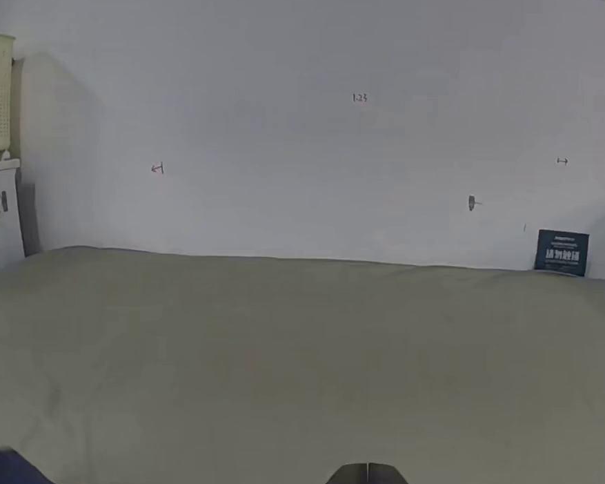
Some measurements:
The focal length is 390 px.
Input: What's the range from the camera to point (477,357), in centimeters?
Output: Point (477,357) sits about 50.9 centimeters away.
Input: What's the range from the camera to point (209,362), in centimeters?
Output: Point (209,362) sits about 53.0 centimeters away.
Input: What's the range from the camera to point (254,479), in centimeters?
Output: Point (254,479) sits about 31.5 centimeters away.
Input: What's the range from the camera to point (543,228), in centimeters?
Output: Point (543,228) sits about 100.5 centimeters away.
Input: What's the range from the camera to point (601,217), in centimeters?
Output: Point (601,217) sits about 95.3 centimeters away.
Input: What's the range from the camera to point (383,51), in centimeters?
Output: Point (383,51) sits about 101.3 centimeters away.
